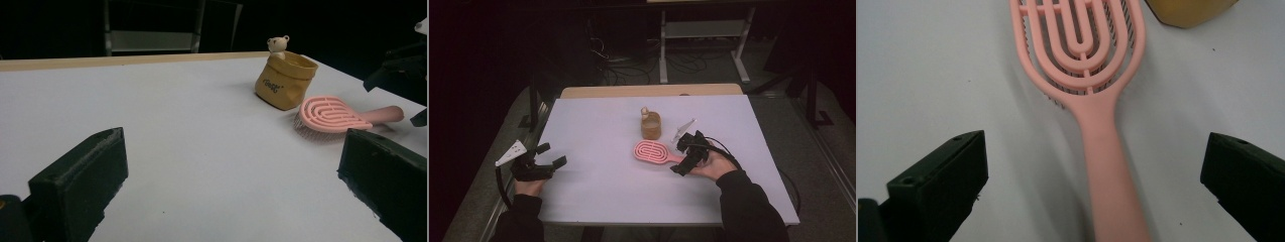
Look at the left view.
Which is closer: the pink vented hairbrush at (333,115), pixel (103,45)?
Closer: the pink vented hairbrush at (333,115)
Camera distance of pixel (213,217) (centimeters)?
Pixel (213,217) sits about 17.8 cm away.
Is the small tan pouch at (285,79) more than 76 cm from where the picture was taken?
Nope
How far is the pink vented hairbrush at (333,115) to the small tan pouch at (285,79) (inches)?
roughly 3.3 in
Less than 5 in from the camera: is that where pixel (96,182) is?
Yep
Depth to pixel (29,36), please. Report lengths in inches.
It's 44.1 in away.
